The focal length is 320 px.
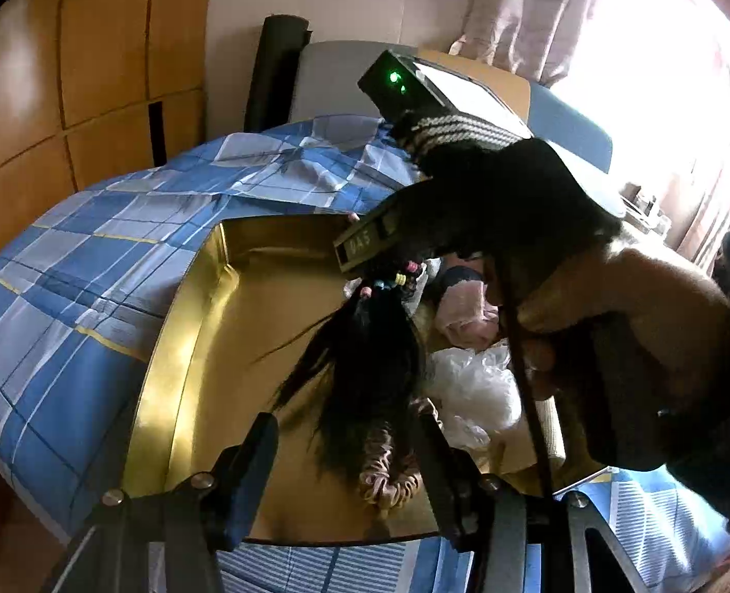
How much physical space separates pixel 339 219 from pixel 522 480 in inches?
10.86

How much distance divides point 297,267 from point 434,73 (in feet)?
0.776

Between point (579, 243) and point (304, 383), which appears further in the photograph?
point (304, 383)

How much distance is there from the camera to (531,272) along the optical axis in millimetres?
86

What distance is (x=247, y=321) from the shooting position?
0.822ft

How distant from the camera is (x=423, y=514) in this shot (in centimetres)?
14.9

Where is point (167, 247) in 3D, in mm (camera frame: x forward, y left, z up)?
(326, 236, 66)

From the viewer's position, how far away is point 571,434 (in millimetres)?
165

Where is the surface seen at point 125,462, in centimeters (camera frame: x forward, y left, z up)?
(10.0, 11.2, -7.4)

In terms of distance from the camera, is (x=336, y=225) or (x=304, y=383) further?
(x=336, y=225)

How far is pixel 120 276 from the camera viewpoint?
28.0cm

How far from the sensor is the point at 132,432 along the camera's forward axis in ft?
0.371

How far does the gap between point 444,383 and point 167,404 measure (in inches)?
7.00

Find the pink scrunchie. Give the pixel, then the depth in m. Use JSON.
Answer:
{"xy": [388, 479], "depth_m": 0.153}

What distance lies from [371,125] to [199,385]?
68.3 centimetres

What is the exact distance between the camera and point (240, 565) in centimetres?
11.2

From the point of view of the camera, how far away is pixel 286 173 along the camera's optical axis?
1.711 feet

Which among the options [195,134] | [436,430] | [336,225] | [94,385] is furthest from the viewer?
[195,134]
